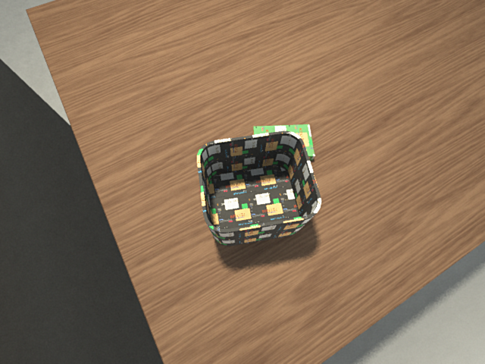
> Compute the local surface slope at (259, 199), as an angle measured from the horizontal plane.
0 deg
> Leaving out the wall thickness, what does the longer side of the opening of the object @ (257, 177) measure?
15.7 centimetres
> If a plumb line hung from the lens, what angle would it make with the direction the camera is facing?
22 deg
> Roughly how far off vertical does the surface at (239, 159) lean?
0 deg
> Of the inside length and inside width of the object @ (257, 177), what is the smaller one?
13.4 centimetres
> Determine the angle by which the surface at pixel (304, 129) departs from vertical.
90 deg
